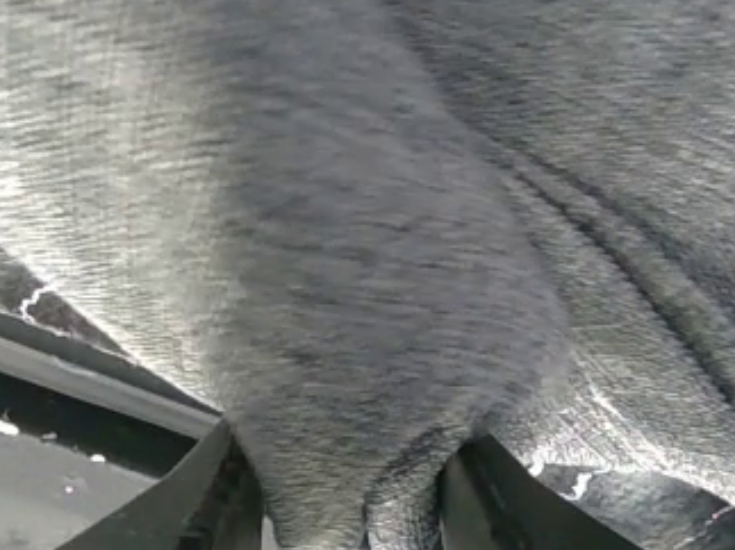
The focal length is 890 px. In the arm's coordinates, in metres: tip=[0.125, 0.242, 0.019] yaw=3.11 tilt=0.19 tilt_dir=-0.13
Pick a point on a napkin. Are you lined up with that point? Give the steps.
Napkin: pixel (538, 23)
Spot straight below the gripper: (353, 421)
Offset right in the picture ≈ 0.020 m
Offset up in the picture ≈ 0.073 m
Picture right, in the arm's axes = (cos(yaw), sin(yaw)) = (cos(3.11), sin(3.11)) = (-1.000, 0.032)
Picture up, in the arm's axes = (-sin(yaw), cos(yaw)) = (-0.032, -1.000)
Move = offset right × picture right + offset up × picture up = 0.020 × (-1.000, 0.032) + 0.073 × (-0.032, -1.000) = (-0.022, -0.072) m
New position = tip + move = (0.125, 0.242) + (-0.022, -0.072) = (0.103, 0.170) m
Distance to move = √((-0.022)² + (-0.072)²) = 0.075 m
Lined up (within 0.02 m)? 0.075 ≥ 0.02, so no
